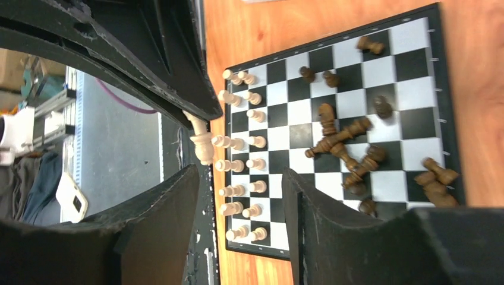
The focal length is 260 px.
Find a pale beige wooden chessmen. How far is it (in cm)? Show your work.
Position in the image: (202, 138)
Opposite edges: (190, 139), (212, 133)
Size in pixels = sqrt((212 - 190)^2 + (139 - 133)^2) = 23 px
Real size ≈ 1.4 cm
Depth = focal length * real size / size in pixels = 260 * 1.4 / 23 = 15.8 cm
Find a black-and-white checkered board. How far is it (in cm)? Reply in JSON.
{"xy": [403, 74], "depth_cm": 27.0}
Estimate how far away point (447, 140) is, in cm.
24.3
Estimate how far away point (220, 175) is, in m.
0.417
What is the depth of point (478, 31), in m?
0.252
